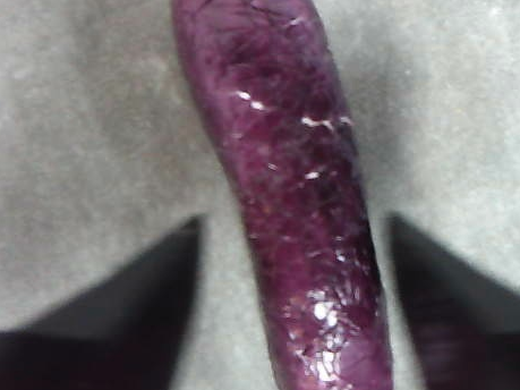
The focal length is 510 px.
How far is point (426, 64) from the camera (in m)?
0.17
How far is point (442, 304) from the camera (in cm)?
9.7
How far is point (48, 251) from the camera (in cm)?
14.5
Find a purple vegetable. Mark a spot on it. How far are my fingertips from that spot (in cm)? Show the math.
Where the fingertips would meet: at (294, 230), depth ≈ 13.3 cm
Purple vegetable: at (288, 183), depth ≈ 11.9 cm
Ahead = object depth - fingertip depth = 11.9 - 13.3 = -1.4 cm
Right of the fingertips ≈ -0.2 cm
Down from the fingertips ≈ -1.4 cm
Distance = sqrt(ahead^2 + right^2 + down^2) = sqrt((-1.4)^2 + (-0.2)^2 + (-1.4)^2) = 2.0 cm
